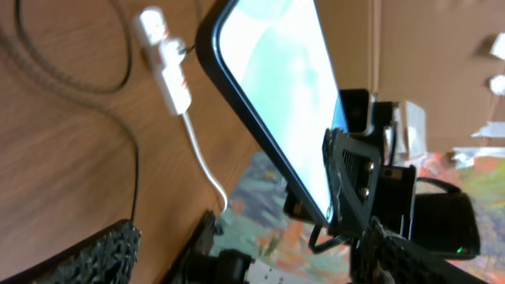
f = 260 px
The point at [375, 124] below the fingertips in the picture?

no

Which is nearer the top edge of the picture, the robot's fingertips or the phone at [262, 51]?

the phone at [262, 51]

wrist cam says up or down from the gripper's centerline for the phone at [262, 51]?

up

